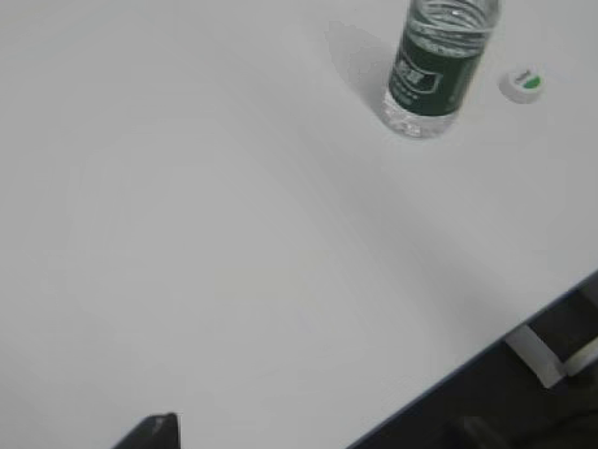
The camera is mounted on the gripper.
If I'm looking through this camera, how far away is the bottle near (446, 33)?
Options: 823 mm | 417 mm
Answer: 417 mm
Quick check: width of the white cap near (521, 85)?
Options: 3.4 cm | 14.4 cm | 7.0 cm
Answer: 3.4 cm
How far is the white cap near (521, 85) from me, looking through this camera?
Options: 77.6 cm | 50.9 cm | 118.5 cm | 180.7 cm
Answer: 50.9 cm
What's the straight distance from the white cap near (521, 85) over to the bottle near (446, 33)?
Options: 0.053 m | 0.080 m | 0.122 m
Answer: 0.122 m
